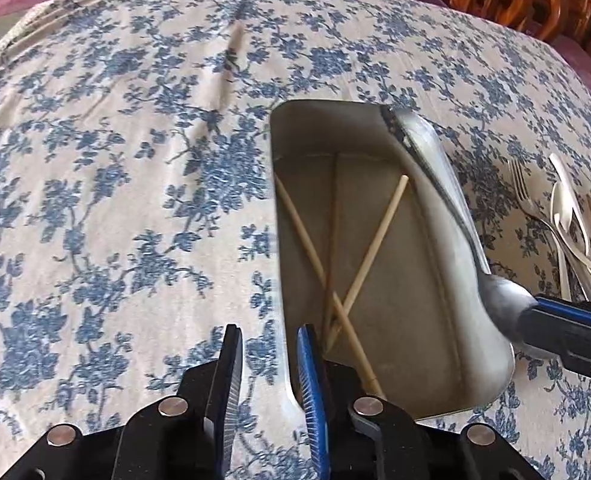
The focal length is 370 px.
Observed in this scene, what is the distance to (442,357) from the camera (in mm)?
217

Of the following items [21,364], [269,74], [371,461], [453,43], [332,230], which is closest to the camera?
[371,461]

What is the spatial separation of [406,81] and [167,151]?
0.274 m

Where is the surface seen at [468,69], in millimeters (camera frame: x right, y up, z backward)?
(239, 231, -429)

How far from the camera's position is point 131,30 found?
15.26 inches

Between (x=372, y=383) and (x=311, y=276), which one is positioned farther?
(x=311, y=276)

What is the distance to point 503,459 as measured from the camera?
0.058 metres

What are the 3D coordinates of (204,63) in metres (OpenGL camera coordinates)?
(-0.094, 0.188, -0.353)

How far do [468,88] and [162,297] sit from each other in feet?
1.371

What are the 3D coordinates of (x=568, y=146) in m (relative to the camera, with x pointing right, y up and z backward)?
(0.363, 0.124, -0.381)

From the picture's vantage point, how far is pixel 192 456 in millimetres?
67

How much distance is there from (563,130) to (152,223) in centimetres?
52.1

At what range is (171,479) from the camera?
0.197 ft

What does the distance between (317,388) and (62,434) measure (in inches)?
2.49

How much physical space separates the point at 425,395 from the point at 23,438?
0.812 ft

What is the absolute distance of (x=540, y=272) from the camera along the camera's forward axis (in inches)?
10.44

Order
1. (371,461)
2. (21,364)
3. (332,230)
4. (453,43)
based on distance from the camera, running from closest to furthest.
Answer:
(371,461) → (21,364) → (332,230) → (453,43)

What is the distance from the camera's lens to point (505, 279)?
13.9cm

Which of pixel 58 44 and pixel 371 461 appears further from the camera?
pixel 58 44

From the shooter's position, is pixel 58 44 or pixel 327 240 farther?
pixel 58 44

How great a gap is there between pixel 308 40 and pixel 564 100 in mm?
430

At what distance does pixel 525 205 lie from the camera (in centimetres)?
30.0

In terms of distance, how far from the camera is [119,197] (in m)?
0.251
